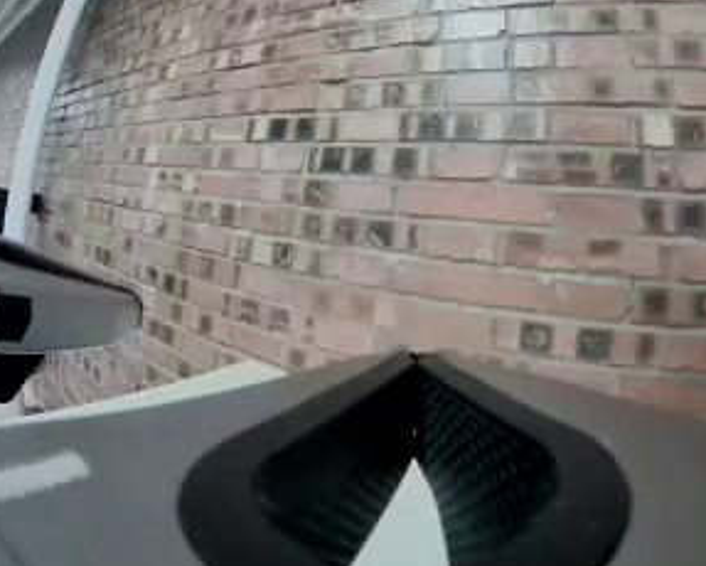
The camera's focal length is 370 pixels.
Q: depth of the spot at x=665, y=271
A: About 39.9cm
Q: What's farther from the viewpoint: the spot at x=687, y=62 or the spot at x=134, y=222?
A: The spot at x=134, y=222
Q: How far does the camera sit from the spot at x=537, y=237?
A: About 48.1cm
